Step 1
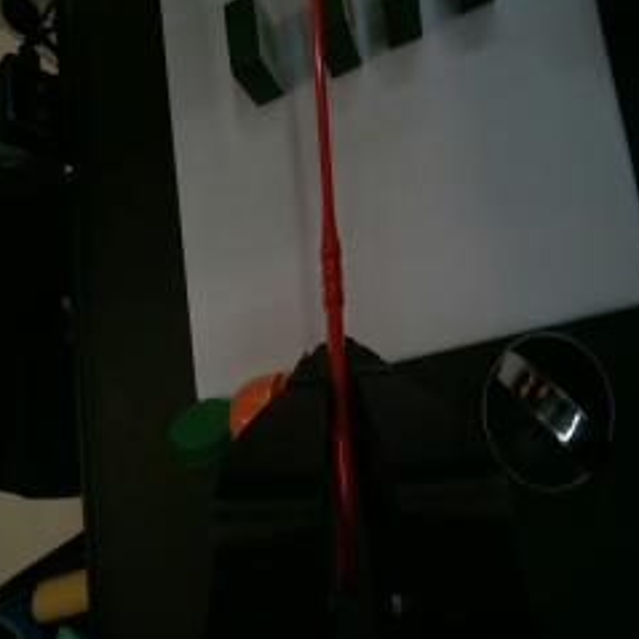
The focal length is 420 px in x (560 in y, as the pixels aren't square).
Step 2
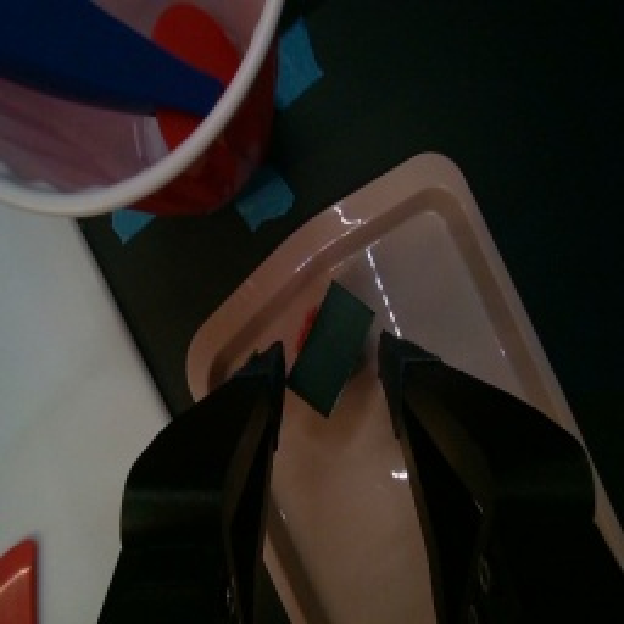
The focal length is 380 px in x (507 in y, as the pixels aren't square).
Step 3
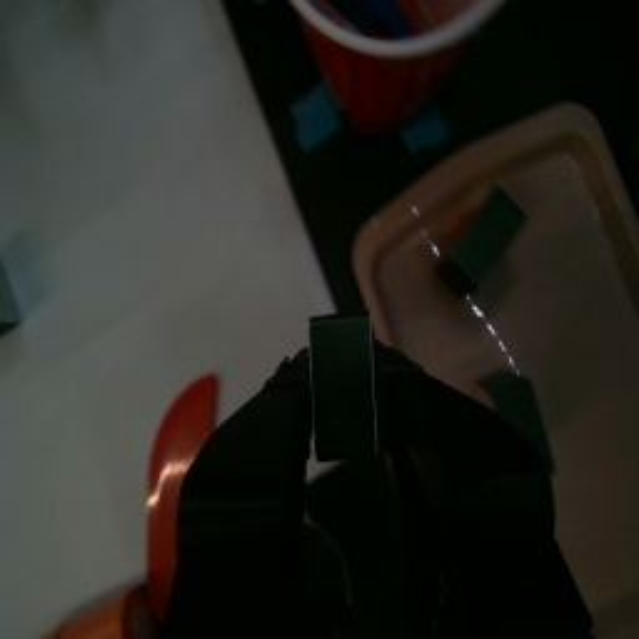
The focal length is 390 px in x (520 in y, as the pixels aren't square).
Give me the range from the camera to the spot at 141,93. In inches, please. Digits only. 10.0
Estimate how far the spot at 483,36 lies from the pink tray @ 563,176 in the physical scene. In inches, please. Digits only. 3.2
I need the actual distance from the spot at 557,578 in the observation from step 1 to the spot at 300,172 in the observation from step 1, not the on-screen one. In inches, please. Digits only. 9.0
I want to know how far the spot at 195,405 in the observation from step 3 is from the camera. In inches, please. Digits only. 9.7
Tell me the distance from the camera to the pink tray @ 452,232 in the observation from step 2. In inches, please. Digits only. 7.6
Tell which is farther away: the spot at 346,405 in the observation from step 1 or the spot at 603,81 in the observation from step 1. spot at 603,81 in the observation from step 1
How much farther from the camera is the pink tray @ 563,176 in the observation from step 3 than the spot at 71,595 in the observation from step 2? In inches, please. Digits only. 1.7
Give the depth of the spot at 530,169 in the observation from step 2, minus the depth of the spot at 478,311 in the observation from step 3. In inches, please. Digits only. -1.7
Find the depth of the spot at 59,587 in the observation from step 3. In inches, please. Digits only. 9.8
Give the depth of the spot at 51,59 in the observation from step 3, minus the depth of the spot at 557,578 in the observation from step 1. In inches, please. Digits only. 1.7
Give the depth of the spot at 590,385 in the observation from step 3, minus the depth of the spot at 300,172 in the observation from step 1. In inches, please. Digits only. -1.8
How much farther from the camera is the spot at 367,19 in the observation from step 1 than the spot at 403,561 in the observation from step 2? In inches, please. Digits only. 2.9
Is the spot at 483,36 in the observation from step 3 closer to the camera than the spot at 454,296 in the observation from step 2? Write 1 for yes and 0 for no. 0
